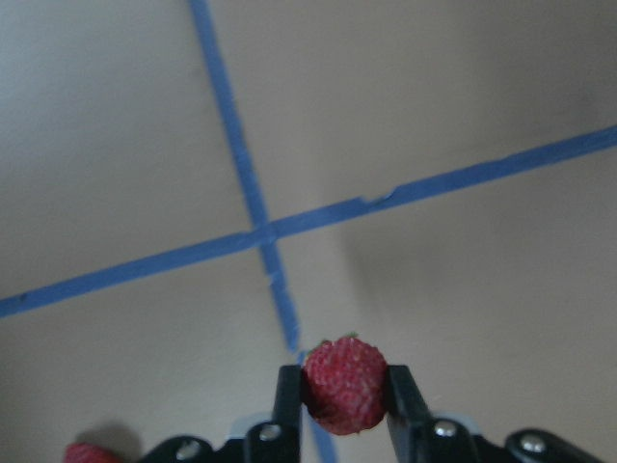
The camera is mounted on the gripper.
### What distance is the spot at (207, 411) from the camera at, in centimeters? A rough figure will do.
Depth: 23 centimeters.

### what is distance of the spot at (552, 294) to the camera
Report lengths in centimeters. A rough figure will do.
That's 22 centimeters.

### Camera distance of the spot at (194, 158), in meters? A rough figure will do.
Maybe 0.23 meters.

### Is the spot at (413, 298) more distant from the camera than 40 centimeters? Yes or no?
no

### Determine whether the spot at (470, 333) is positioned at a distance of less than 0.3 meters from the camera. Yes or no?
yes

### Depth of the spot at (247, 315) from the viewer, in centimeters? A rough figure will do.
I'd say 23 centimeters.

